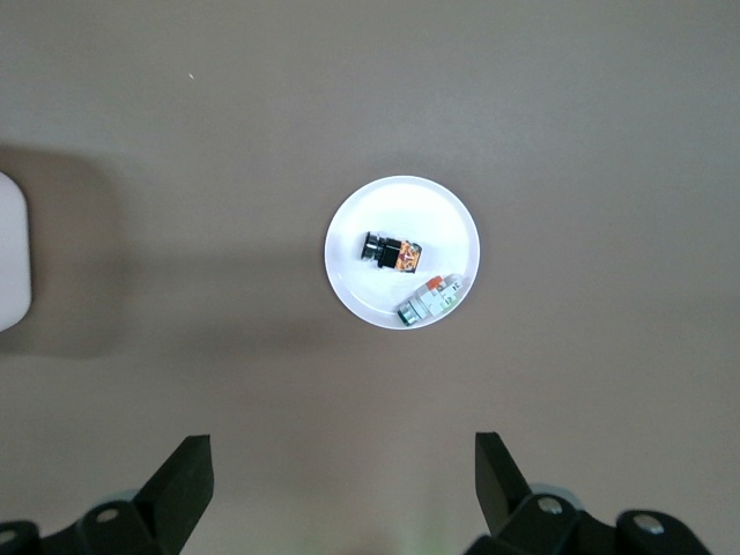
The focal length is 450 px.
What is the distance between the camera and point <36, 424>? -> 0.597 m.
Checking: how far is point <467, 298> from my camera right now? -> 0.564 m.
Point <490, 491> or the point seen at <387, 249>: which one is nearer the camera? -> Point <490, 491>.
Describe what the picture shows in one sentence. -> Two small components, one black and orange and the other mostly white with an orange part, lie on a round white dish on a plain grayish-brown surface, with black gripper fingers at the bottom and part of a white object at the left edge.
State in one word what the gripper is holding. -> Nothing
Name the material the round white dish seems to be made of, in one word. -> Plastic
